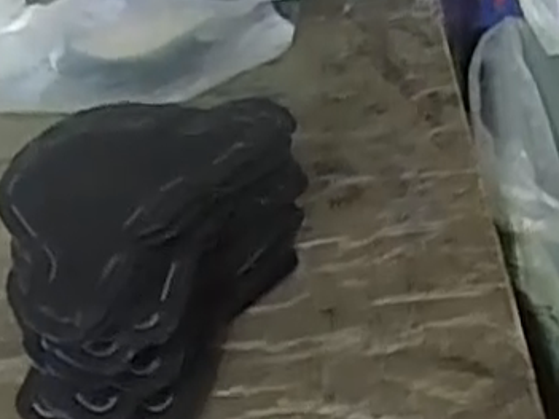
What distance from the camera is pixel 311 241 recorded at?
508 mm

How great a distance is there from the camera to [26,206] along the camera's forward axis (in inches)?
17.03

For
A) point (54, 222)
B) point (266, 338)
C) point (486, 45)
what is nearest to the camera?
point (54, 222)

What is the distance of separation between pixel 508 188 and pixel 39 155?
30.3 cm

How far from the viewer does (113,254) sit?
414 millimetres

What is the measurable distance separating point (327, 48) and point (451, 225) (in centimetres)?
17.1

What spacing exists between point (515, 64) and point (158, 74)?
319mm

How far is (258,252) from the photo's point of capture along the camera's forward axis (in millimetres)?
473

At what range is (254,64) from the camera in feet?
2.013

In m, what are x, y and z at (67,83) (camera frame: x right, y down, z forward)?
(-0.116, -0.069, 0.565)

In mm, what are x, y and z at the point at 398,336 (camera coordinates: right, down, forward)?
(51, 55, 456)

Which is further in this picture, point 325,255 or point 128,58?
point 128,58

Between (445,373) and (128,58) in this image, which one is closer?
(445,373)

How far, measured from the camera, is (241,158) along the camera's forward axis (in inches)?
17.73

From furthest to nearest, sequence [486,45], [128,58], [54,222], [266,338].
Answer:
[486,45] → [128,58] → [266,338] → [54,222]

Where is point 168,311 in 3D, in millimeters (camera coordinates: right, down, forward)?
(-44, 40, 407)

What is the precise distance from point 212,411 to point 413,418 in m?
0.083

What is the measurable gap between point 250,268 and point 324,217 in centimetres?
6.0

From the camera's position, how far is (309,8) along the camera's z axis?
0.638 metres

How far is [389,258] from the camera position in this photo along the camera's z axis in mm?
494

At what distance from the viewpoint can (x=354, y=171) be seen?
0.541m

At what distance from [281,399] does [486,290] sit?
0.106 metres
